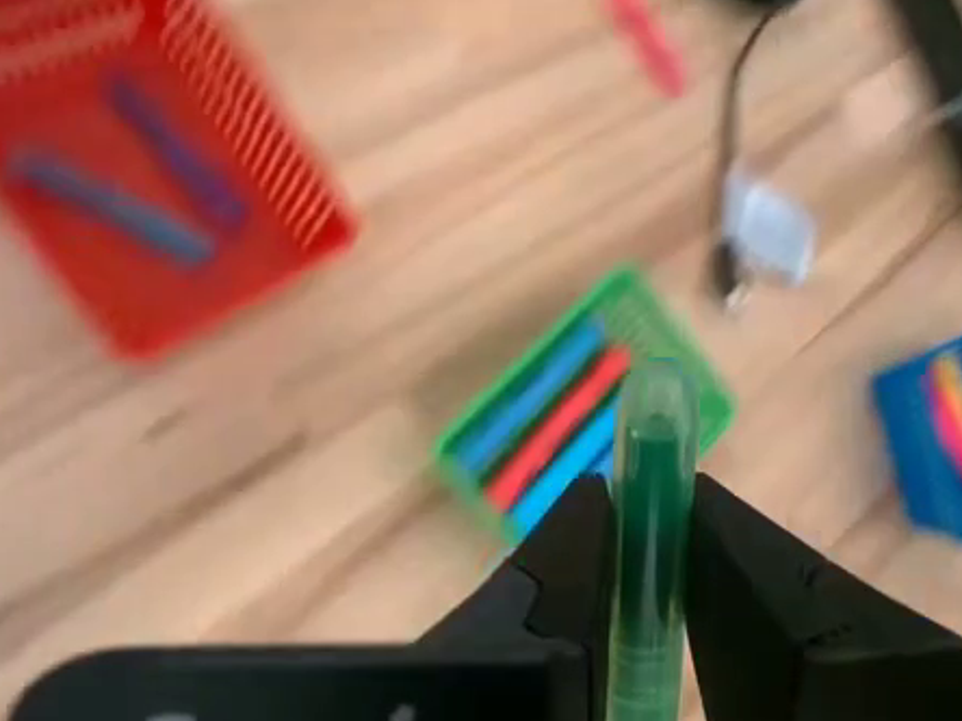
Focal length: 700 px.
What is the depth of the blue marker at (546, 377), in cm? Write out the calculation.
True span ≈ 11.1 cm
Edges: (464, 464), (596, 326)
Span in the image = √((596 − 464)² + (464 − 326)²) = 191 px
Distance from the camera = focal length × true span ÷ span in the image = 700 × 11.1 ÷ 191 = 40.7 cm
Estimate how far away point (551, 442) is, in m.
0.398
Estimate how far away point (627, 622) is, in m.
0.095
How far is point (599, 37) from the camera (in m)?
0.457
